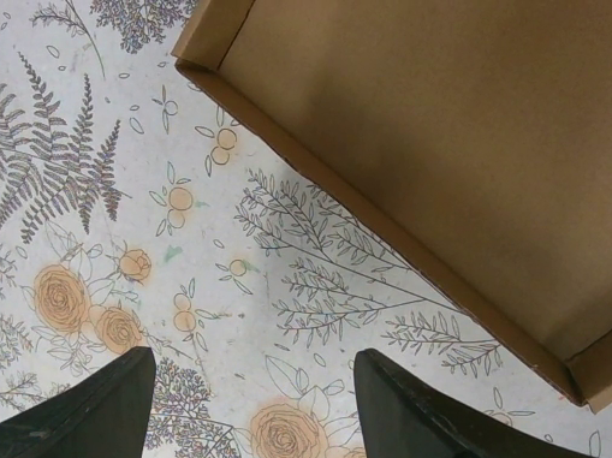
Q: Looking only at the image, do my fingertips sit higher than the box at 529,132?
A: No.
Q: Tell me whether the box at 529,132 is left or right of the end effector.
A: Confirmed: right.
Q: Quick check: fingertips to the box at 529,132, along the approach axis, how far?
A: About 8.4 cm along the axis.
